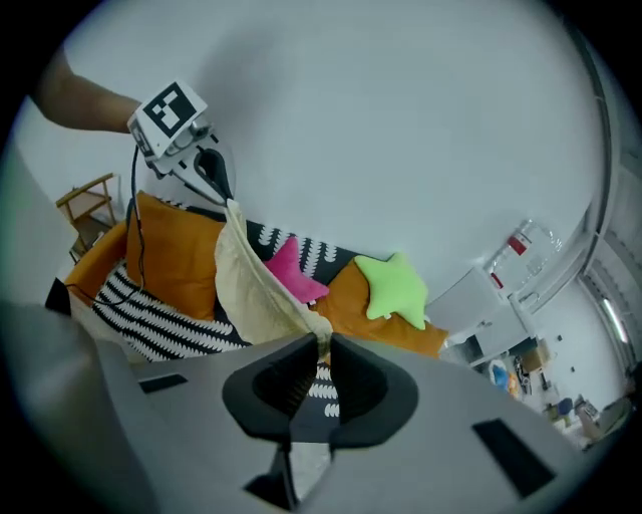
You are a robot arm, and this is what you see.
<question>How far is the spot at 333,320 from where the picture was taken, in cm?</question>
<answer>55.3cm.</answer>
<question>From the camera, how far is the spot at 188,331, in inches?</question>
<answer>17.6in.</answer>
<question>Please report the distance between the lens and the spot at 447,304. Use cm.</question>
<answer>88.1cm.</answer>
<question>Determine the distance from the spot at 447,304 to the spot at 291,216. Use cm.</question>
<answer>118.4cm.</answer>
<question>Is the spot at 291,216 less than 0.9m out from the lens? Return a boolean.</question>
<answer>True</answer>
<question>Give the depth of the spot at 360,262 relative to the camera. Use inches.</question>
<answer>24.2in.</answer>
